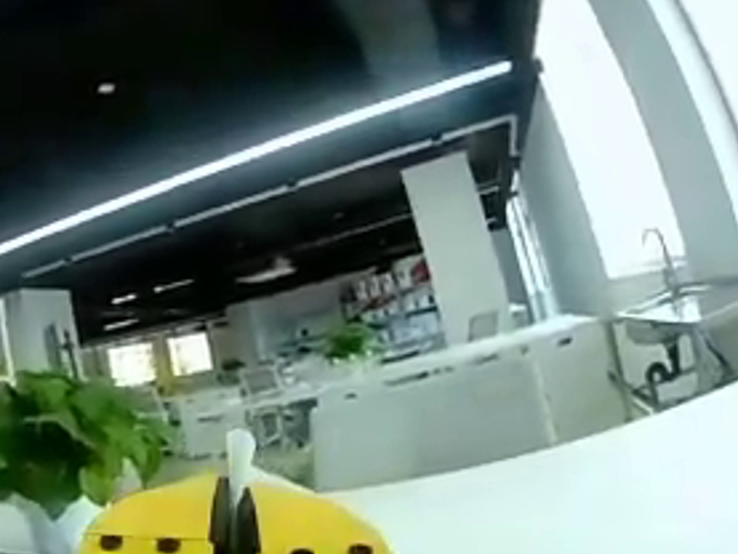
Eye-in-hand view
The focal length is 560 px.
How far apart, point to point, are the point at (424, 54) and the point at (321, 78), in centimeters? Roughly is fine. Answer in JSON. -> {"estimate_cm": 72}
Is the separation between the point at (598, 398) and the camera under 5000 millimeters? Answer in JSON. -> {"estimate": true}
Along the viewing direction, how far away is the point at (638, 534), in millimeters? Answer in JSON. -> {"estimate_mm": 476}
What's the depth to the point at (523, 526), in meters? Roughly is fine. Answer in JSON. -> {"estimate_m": 0.60}
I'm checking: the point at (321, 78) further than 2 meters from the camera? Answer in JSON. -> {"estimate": true}
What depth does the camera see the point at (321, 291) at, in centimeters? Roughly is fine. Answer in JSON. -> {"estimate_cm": 518}
